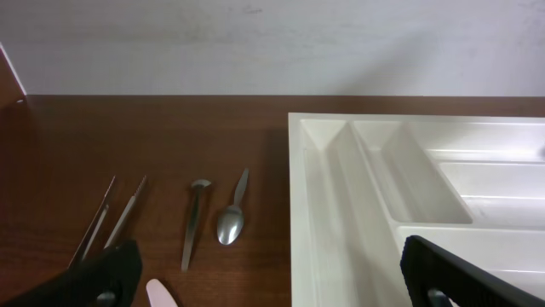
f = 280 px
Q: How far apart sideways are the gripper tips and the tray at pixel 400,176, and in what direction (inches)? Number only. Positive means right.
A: 7.0
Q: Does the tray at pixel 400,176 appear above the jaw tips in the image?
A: yes
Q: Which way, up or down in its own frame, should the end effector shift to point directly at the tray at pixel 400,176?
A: down
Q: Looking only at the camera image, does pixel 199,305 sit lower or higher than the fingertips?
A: lower
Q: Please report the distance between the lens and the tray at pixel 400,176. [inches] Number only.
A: 15.3
